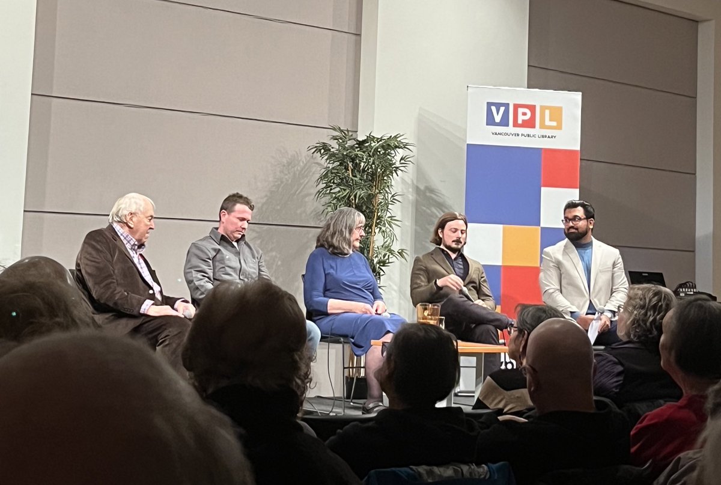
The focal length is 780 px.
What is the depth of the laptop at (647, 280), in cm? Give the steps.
Endpoints: (628, 277), (665, 280)
True span ~ 33.6 cm
Span in pixels = sqrt((665 - 628)**2 + (280 - 277)**2) = 37 px
Distance = focal length * true span / span in pixels = 780 * 33.6 / 37 = 708.3 cm
